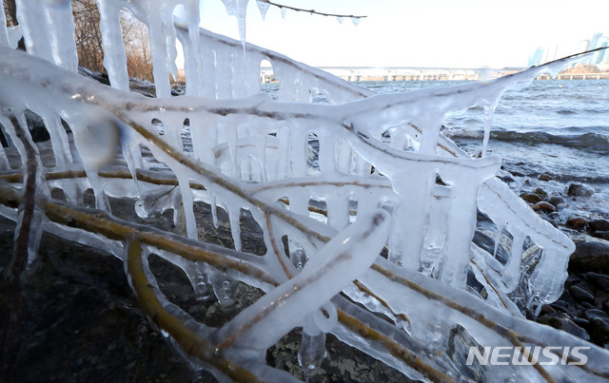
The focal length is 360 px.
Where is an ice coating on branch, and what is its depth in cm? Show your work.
Position in the image: (304, 290)
Edge pixels: (234, 345), (388, 221)
Size in pixels = sqrt((388 - 234)**2 + (345 - 221)**2) = 198 px
Physical size ~ 17.8 cm
Distance from the camera = focal length * physical size / size in pixels = 360 * 17.8 / 198 = 32.4 cm
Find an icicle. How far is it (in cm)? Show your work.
Position in the image: (187, 207)
Edge pixels: (178, 173), (193, 239)
Size in pixels = sqrt((193 - 178)**2 + (239 - 173)**2) = 68 px
Physical size ~ 10.1 cm
Distance from the camera = focal length * physical size / size in pixels = 360 * 10.1 / 68 = 53.5 cm
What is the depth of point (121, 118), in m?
0.473
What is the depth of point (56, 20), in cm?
64.3
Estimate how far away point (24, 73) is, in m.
0.472
